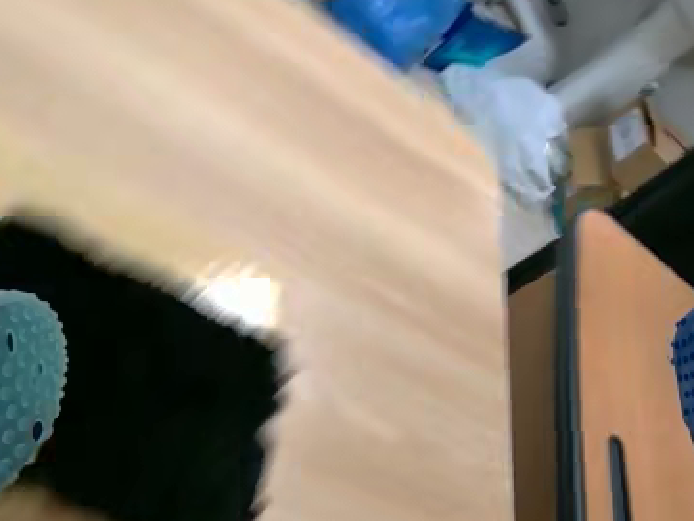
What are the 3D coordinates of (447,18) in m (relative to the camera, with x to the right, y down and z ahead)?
(0.280, -0.667, 2.088)

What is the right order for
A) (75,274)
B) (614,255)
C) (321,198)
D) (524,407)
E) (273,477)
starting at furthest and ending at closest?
(614,255)
(524,407)
(321,198)
(273,477)
(75,274)

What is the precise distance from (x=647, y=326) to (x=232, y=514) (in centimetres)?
55.0

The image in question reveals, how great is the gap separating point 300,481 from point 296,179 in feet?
0.633

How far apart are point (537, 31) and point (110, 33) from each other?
2.118 metres

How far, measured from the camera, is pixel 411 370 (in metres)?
0.458

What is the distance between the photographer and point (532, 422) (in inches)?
21.76

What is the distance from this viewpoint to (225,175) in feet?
1.459

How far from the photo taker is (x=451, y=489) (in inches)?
16.79

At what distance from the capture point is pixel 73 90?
0.408 meters

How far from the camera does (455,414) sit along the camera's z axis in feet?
1.514

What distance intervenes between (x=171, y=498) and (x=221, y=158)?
269 mm

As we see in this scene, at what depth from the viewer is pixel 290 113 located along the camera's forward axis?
504mm

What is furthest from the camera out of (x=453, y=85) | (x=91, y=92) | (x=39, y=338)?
(x=453, y=85)

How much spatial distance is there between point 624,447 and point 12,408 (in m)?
0.537

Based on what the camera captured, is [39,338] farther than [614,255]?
No

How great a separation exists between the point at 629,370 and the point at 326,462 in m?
0.340

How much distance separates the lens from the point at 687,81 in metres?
2.308

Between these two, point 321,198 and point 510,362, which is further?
point 510,362

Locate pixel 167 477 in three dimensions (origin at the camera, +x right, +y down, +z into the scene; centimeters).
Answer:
(-5.0, 6.1, 21.4)

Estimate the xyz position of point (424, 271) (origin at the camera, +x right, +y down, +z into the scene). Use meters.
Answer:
(0.054, 0.008, 0.513)

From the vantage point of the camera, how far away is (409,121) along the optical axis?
587mm

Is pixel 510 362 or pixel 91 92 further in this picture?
pixel 510 362
